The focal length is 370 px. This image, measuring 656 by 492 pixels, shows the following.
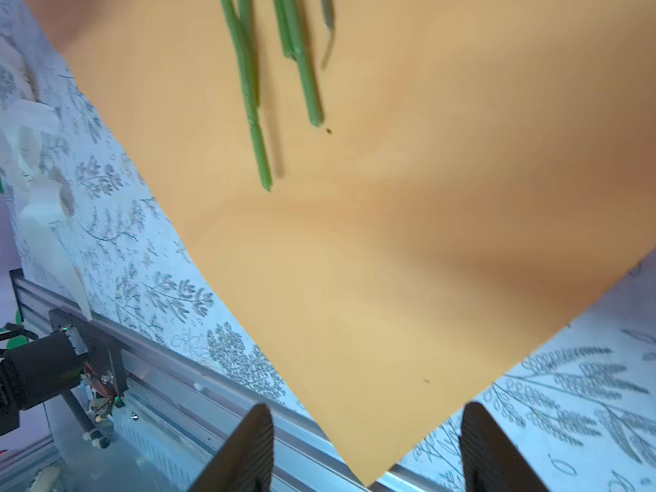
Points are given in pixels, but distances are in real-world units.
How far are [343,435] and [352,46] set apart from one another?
18.1cm

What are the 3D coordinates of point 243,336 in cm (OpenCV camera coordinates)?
(-5.4, 5.4, 25.3)

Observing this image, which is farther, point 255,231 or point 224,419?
point 224,419

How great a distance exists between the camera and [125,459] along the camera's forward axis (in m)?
0.471

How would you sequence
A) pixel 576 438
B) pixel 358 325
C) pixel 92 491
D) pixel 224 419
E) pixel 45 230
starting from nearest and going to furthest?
pixel 576 438
pixel 358 325
pixel 224 419
pixel 45 230
pixel 92 491

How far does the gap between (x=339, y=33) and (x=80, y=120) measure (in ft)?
1.012

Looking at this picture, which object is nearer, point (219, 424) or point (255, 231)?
point (255, 231)

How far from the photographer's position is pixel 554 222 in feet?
0.365

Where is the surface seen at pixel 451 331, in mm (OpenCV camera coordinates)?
(51, 32, 146)

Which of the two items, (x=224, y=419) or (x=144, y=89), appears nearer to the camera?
(x=144, y=89)

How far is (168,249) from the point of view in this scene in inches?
11.61

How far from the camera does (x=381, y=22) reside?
134 mm

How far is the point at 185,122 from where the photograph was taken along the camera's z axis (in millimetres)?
238

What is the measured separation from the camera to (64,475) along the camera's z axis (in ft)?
2.370

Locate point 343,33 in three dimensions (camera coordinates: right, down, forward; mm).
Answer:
(7, -83, 146)

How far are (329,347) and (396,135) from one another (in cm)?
10.9

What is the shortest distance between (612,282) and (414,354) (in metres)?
0.082

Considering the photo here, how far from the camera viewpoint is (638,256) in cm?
9.8

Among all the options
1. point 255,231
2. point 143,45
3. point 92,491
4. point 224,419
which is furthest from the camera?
point 92,491

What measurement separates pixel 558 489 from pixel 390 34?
0.563 ft

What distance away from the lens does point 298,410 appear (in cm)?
23.0

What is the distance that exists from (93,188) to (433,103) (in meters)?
0.350

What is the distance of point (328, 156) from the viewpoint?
0.550ft
